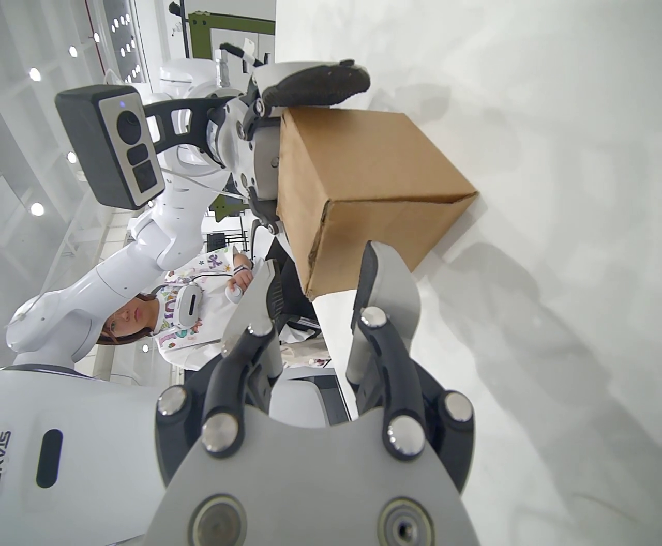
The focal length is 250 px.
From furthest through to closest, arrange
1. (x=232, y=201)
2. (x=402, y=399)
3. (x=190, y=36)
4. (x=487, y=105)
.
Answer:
1. (x=232, y=201)
2. (x=190, y=36)
3. (x=487, y=105)
4. (x=402, y=399)

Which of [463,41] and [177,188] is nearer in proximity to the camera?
[463,41]

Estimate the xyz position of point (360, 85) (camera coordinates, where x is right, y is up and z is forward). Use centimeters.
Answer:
(1.8, 9.2, 12.6)

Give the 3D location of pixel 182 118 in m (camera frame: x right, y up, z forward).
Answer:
(-0.122, 0.122, 0.203)

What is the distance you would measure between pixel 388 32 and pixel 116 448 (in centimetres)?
57.7

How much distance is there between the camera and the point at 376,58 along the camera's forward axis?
0.176 meters

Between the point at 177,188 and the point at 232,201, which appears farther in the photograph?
the point at 232,201

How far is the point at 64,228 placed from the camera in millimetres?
4082

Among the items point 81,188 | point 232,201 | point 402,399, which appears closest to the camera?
point 402,399

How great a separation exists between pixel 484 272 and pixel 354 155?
8.7cm

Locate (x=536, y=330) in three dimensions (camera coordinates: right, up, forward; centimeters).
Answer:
(9.0, -3.0, 9.9)

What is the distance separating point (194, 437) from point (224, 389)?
14mm

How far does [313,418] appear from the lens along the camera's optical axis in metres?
0.497

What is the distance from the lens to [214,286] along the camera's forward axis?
0.905 meters

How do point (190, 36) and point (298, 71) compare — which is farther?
point (190, 36)

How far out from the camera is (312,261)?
13.3cm

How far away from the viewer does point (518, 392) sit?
4.31 inches

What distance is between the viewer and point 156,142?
183 mm

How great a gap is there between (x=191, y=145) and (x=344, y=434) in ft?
0.795

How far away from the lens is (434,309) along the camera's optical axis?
0.523ft

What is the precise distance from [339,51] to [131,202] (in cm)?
22.3

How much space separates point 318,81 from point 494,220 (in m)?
0.106

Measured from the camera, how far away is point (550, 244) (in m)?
0.091
